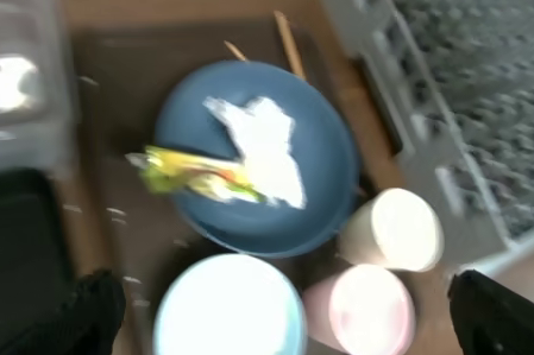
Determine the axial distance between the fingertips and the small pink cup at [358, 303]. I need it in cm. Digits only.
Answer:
16.6
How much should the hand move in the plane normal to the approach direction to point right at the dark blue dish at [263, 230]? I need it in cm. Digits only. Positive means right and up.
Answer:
[-2.3, -16.6]
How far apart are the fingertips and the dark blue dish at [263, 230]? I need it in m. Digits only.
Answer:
0.295
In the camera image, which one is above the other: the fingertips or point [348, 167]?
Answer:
point [348, 167]
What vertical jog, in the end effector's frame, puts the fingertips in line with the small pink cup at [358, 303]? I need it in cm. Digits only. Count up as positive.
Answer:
-18.4
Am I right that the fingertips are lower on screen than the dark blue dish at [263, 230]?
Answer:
yes
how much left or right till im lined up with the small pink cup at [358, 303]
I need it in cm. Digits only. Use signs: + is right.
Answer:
6.1
